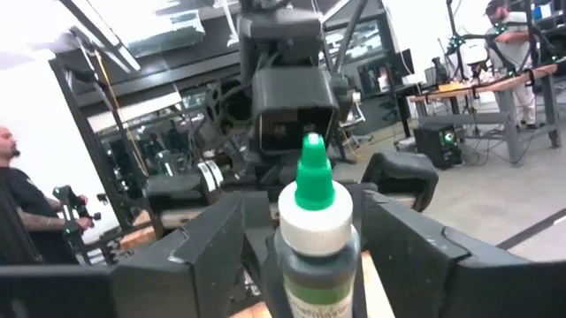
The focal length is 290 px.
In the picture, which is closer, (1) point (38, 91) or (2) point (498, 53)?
(1) point (38, 91)

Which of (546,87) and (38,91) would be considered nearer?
(38,91)

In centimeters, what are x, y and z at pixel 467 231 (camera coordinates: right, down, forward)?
(137.2, 55.7, 210.1)

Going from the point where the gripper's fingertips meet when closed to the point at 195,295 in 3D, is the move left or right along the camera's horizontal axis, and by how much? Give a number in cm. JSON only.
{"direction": "left", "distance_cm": 2.8}

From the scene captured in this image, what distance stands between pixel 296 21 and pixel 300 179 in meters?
0.138

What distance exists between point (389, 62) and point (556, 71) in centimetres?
194.8

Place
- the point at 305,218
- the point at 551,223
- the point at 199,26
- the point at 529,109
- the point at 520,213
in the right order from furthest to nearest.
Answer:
1. the point at 199,26
2. the point at 529,109
3. the point at 520,213
4. the point at 551,223
5. the point at 305,218

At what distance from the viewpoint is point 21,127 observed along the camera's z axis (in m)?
2.040

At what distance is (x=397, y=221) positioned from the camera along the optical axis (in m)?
0.084

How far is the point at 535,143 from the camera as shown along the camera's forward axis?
3.227 metres

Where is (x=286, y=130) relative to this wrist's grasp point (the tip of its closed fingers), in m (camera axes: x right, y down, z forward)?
(-0.007, -0.033, 0.055)

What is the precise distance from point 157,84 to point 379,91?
3.459 metres

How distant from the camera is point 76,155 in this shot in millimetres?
2091

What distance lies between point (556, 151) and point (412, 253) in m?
3.914

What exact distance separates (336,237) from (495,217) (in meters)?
2.653

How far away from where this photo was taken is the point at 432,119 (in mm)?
3570

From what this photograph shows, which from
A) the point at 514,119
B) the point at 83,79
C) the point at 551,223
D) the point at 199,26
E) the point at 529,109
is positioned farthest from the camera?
the point at 199,26

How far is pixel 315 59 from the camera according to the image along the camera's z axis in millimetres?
209

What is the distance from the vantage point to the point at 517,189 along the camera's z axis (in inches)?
96.19

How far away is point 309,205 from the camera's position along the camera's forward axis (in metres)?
0.096

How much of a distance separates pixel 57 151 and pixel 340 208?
257.6 centimetres

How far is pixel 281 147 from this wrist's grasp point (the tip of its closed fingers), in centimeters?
7.2

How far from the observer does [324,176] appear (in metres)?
0.093

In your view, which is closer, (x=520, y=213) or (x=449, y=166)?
(x=520, y=213)

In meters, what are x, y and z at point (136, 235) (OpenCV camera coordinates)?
(-0.826, 0.451, 1.632)

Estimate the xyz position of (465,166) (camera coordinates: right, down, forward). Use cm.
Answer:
(211.0, 11.5, 326.6)

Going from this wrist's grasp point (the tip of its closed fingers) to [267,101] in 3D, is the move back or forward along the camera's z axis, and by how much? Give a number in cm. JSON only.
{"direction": "forward", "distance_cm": 4.4}
